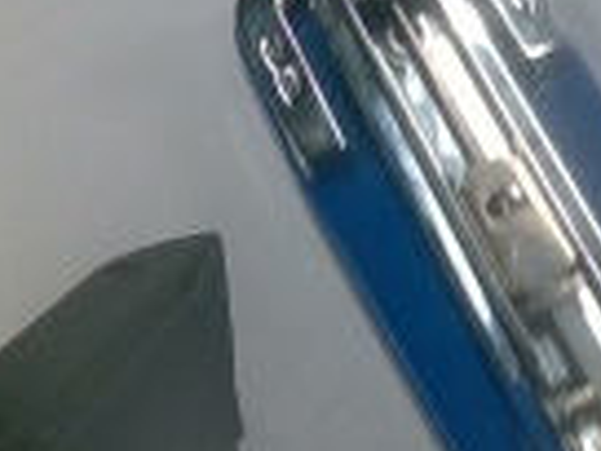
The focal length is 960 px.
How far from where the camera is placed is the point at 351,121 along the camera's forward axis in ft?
0.56

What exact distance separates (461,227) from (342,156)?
32 mm

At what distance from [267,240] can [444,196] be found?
46 mm

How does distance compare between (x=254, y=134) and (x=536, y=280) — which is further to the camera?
(x=254, y=134)

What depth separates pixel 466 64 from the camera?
153 millimetres

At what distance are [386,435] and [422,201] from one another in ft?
0.14

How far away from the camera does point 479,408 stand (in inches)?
5.93

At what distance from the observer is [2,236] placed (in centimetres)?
20.2

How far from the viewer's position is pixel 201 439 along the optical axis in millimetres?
91

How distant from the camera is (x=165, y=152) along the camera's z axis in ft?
0.66

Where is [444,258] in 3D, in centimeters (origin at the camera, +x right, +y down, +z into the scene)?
(2.3, 0.5, 15.3)

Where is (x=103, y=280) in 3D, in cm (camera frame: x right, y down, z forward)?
(-1.6, 0.5, 9.1)

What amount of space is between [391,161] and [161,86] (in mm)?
64

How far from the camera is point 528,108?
14.9 cm

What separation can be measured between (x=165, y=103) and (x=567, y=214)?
3.73 inches

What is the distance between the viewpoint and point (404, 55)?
0.16 m

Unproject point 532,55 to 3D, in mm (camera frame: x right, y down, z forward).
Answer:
(41, -30, 166)

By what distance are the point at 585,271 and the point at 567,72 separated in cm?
4.7

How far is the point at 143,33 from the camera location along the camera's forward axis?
213mm
